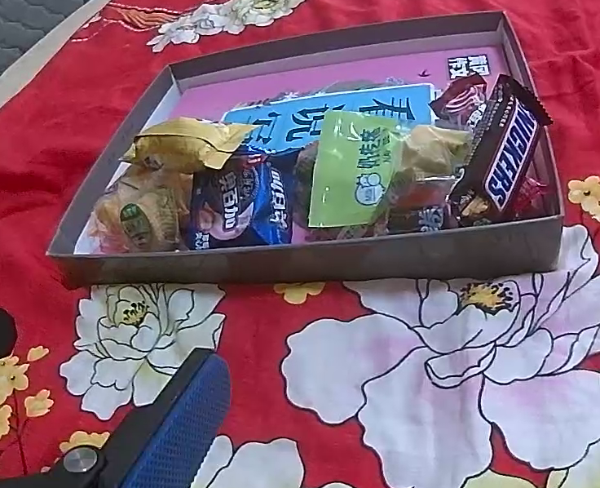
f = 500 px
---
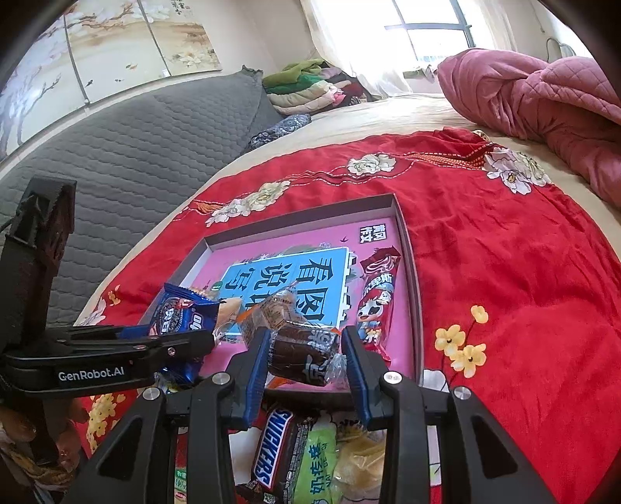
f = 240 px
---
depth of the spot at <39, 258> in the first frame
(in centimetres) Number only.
34.0

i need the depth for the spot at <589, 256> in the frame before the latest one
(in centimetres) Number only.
21.1

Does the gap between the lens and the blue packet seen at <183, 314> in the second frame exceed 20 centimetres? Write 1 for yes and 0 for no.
0

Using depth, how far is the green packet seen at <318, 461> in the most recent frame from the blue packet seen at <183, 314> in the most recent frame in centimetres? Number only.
13.4

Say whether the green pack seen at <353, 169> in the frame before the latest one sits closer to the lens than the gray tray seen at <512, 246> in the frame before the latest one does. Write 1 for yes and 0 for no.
0

